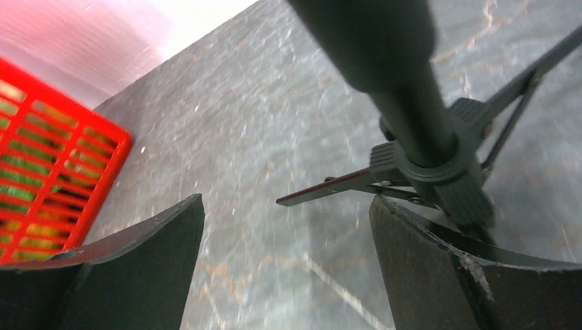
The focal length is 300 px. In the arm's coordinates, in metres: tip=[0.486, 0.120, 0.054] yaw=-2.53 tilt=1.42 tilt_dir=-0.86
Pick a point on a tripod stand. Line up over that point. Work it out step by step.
Tripod stand: at (418, 137)
Where the gripper would land: (326, 222)
Offset right in the picture: about 0.071 m
Offset up in the picture: about -0.012 m, ignoring height (the point only appears above the landing spot because of the viewpoint)
Picture right, in the arm's axes = (cos(yaw), sin(yaw)) = (cos(-2.53), sin(-2.53)) = (-0.819, -0.574)
Picture up, in the arm's axes = (-sin(yaw), cos(yaw)) = (0.574, -0.819)
Move = offset right * picture right + offset up * picture up = 0.071 * (-0.819, -0.574) + (-0.012) * (0.574, -0.819) = (-0.065, -0.031) m
New position = tip + move = (0.486, 0.120) + (-0.065, -0.031) = (0.421, 0.089) m
Length of the move = sqrt((-0.065)^2 + (-0.031)^2) = 0.072 m
Lined up already (within 0.02 m)? 0.072 >= 0.02, so no
